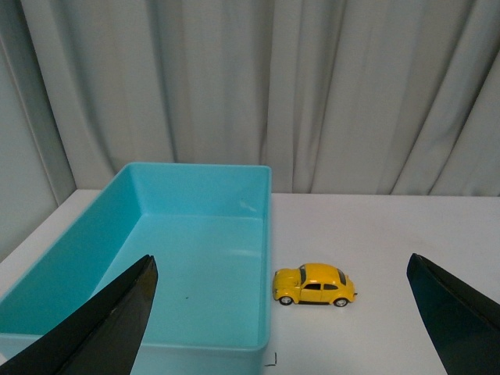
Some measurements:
Query: Homework: given the wrist camera view, must the robot's hand move up or down to point directly at the yellow beetle toy at (314, 285)? Write n/a for anything that's not in the picture.
Result: down
